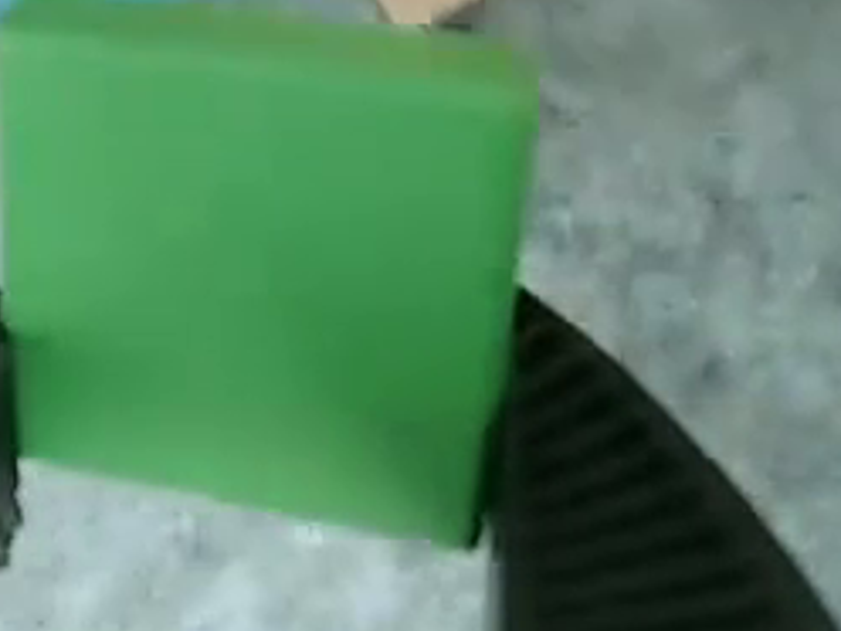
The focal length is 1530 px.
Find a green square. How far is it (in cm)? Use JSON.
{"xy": [262, 215], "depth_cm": 10.9}
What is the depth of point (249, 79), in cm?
10.6
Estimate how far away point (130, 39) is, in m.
0.108
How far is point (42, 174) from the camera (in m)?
0.113
